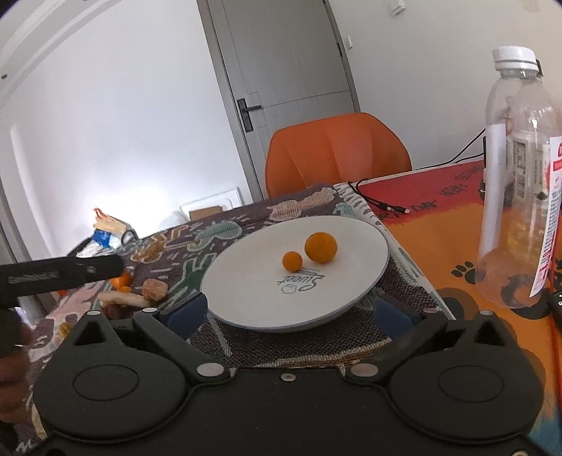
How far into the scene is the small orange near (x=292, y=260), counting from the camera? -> 0.309 m
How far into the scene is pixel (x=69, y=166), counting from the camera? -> 1.578 m
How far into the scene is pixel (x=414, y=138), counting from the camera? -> 1.094 m
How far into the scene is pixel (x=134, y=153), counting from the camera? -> 1.629 m
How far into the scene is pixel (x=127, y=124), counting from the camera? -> 1.537 m
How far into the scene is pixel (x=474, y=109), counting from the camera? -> 0.627 m
